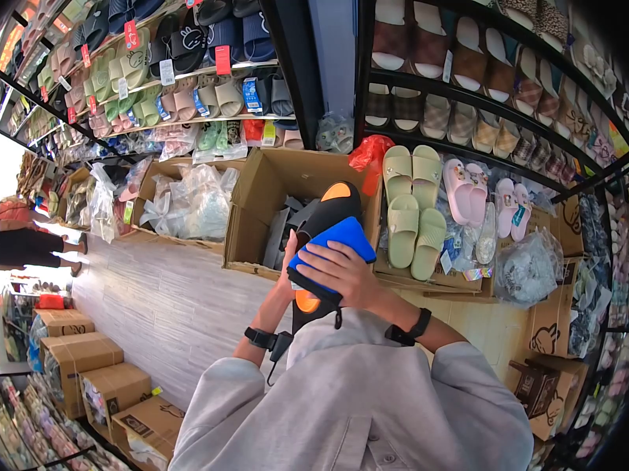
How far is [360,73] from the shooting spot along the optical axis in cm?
48.4

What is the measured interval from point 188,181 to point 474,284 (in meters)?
1.405

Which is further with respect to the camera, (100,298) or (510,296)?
(100,298)

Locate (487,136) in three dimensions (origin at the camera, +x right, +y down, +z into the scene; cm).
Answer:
(61.3, -34.9, 63.2)

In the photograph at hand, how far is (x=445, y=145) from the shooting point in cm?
73.2

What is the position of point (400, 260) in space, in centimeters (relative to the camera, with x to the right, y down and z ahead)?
(28.3, 8.2, 76.0)

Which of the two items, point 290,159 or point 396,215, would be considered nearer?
point 396,215

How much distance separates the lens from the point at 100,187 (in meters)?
1.122

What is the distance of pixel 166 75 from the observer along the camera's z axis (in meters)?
0.532

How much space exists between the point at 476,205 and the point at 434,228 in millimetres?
196

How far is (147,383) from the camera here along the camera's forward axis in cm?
144.9

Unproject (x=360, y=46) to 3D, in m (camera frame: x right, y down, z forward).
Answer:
(0.110, -0.415, 0.404)

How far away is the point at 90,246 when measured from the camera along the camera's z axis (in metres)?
1.914

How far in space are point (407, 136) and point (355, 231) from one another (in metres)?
0.558

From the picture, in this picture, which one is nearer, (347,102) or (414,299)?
(347,102)

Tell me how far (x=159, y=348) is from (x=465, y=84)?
8.130 ft

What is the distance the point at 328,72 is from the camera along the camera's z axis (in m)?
0.769

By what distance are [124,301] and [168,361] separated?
752mm

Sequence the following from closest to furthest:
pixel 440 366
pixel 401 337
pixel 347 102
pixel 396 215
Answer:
pixel 440 366 → pixel 401 337 → pixel 396 215 → pixel 347 102

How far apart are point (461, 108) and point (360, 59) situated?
415 millimetres

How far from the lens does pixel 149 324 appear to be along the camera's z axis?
5.419 ft

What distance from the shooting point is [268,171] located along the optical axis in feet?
3.332

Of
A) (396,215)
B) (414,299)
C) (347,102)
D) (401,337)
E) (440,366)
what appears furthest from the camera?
(414,299)
